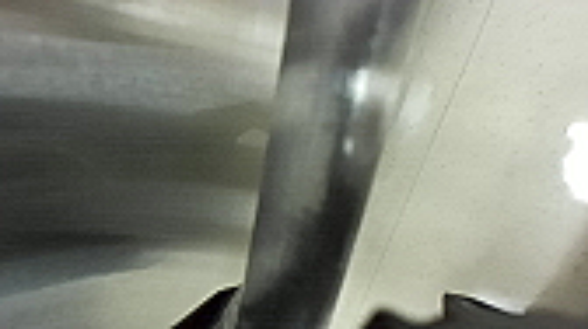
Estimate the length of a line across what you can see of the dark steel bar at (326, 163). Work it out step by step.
Real span ≈ 3.2 cm
Edges: (270, 154), (373, 172)
Span in pixels = √((373 - 270)² + (172 - 154)²) = 105 px
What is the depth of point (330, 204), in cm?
9.4
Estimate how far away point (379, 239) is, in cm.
79.0
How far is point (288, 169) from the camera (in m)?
0.09
